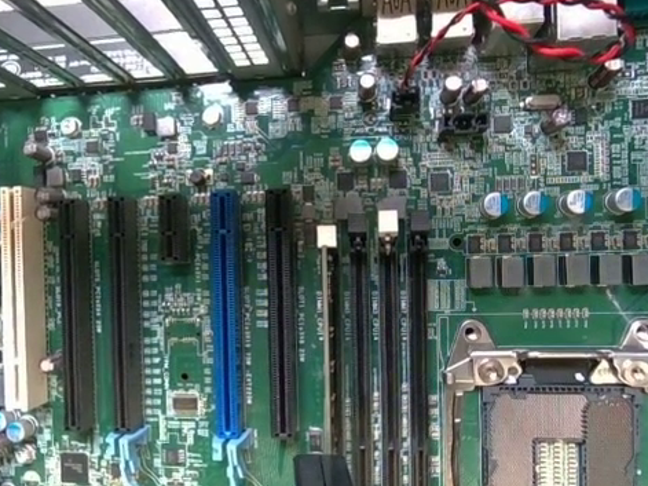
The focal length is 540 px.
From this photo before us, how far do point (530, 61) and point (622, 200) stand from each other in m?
0.057

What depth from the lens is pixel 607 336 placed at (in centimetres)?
19.4

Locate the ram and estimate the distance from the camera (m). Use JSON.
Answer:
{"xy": [330, 347], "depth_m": 0.189}

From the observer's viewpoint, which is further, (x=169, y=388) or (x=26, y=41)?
(x=169, y=388)

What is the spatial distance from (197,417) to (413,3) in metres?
0.169

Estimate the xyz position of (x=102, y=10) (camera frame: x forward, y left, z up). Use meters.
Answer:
(0.148, 0.062, 0.065)

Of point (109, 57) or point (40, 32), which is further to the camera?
point (109, 57)

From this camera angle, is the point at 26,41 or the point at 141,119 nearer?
the point at 26,41

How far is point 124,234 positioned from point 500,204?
0.450ft

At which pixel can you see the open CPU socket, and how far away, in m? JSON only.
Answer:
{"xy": [555, 455], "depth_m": 0.193}

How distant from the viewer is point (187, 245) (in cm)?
20.6

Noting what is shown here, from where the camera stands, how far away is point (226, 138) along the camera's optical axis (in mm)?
208

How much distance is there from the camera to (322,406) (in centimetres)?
20.1

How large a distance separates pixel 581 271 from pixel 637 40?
0.270ft

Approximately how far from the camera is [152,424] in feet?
0.675

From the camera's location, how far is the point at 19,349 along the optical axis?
0.643 ft

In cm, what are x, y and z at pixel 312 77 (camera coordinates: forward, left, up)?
(20.7, 0.5, 6.2)

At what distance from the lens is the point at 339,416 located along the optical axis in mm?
199

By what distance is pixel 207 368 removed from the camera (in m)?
0.205
